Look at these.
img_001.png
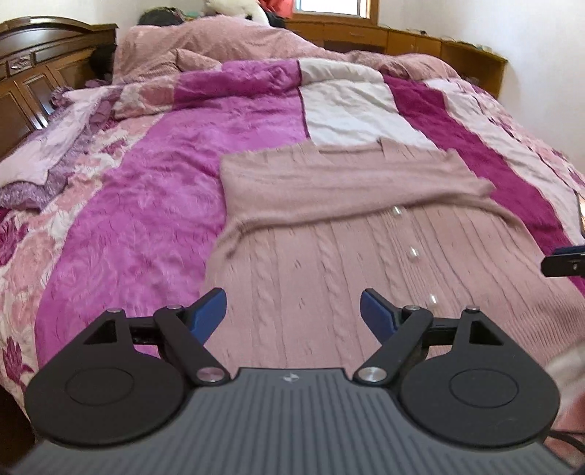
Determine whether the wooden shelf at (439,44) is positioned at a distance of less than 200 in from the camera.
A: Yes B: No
A: Yes
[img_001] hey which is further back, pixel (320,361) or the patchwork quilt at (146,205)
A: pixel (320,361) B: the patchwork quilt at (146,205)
B: the patchwork quilt at (146,205)
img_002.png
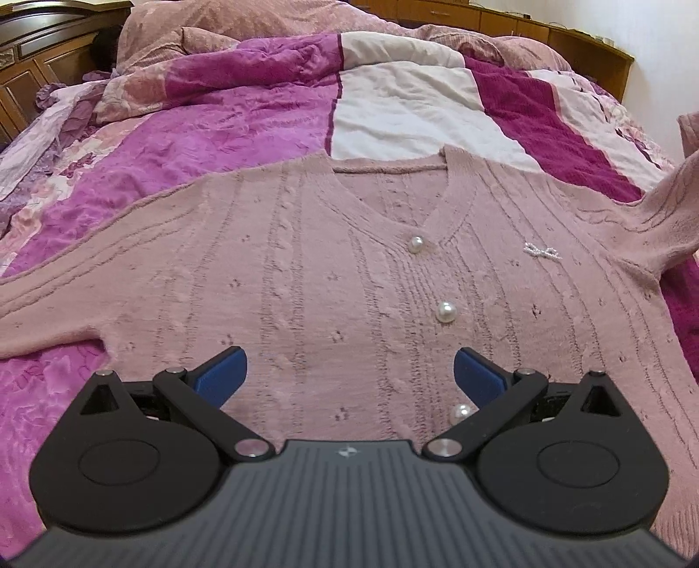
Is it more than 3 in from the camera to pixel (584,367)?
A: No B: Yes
B: Yes
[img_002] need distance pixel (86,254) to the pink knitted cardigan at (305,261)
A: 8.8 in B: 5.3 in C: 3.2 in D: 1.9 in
A: 8.8 in
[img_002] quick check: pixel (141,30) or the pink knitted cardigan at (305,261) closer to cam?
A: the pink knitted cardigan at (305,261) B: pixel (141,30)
A: the pink knitted cardigan at (305,261)
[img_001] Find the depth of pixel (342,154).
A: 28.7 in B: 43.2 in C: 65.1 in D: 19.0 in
D: 19.0 in
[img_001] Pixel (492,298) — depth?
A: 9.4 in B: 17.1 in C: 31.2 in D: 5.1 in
A: 9.4 in
